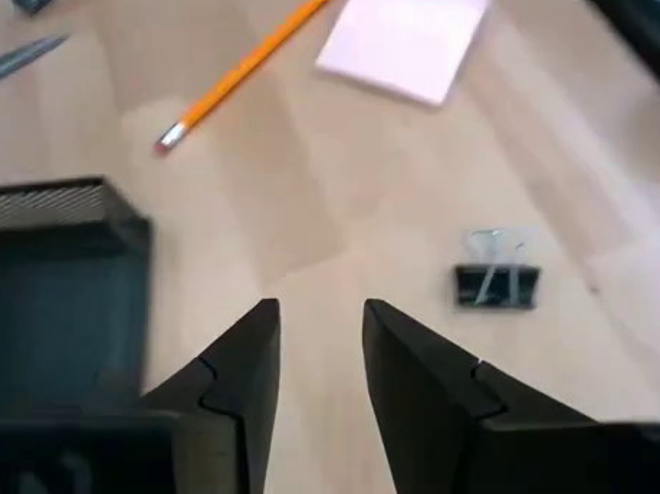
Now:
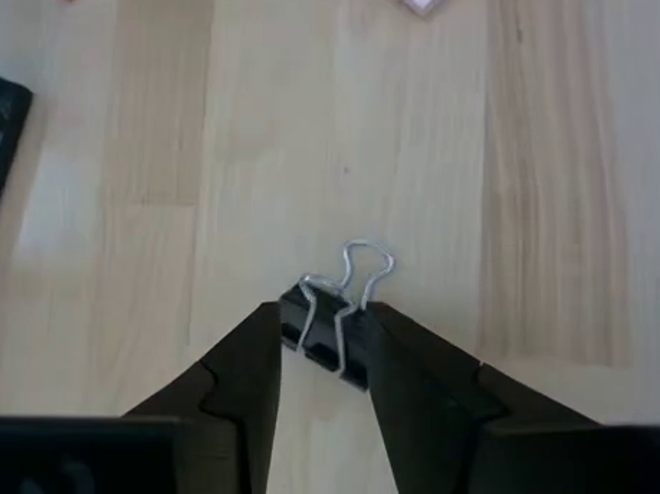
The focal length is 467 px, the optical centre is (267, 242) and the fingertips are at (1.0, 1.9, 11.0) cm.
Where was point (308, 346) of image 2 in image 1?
[483, 302]
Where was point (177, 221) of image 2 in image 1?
[334, 270]
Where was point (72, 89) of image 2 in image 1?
[194, 218]
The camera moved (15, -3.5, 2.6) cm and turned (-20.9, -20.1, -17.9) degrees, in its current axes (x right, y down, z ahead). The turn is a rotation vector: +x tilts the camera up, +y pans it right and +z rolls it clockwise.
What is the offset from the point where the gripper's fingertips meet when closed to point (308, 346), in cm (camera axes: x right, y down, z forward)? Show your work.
In image 1: (483, 302)
Lens distortion: small
Corrected for the turn = (483, 302) rotated by (20.9, 20.1, 17.9) degrees = (716, 235)
Shift in x = 716 - 308 = 408 px
Pixels from centre = 716 - 267 = 449 px
Depth = (focal length × move right - pixels from centre × move ahead) / shift = (467 × 15 - 449 × 2.6) / 408 = (7005 - 1167.4) / 408 = 5837.6 / 408 = 14.3 cm
Right of the camera = (x - centre x) × depth / focal length = (308 - 267) × 14.3 / 467 = 1.3 cm
Down from the camera = (y - centre y) × depth / focal length = (346 - 242) × 14.3 / 467 = 3.2 cm
From the fingertips = (right, down, depth) - fingertips = (1.3, 3.2, 14.3) - (1.0, 1.9, 11.0) = (0.3, 1.3, 3.3) cm
Would closing now pinch that exact spot? no
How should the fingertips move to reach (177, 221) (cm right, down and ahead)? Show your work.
In image 1: (334, 270)
Lens distortion: small
Corrected for the turn = (334, 270) rotated by (20.9, 20.1, 17.9) degrees = (539, 141)
Shift in x = 539 - 177 = 362 px
Pixels from centre = 539 - 267 = 272 px
Depth = (focal length × move right - pixels from centre × move ahead) / shift = (467 × 15 - 272 × 2.6) / 362 = (7005 - 707.2) / 362 = 6297.8 / 362 = 17.4 cm
Right of the camera = (x - centre x) × depth / focal length = (177 - 267) × 17.4 / 467 = -3.4 cm
Down from the camera = (y - centre y) × depth / focal length = (221 - 242) × 17.4 / 467 = -0.8 cm
From the fingertips = (right, down, depth) - fingertips = (-3.4, -0.8, 17.4) - (1.0, 1.9, 11.0) = (-4.4, -2.7, 6.4) cm
Would closing now pinch that exact spot? no
